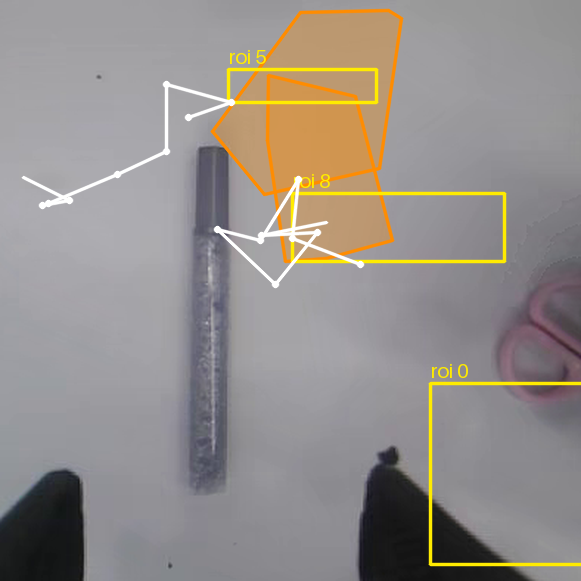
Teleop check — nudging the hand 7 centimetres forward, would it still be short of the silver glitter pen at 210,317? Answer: Yep.
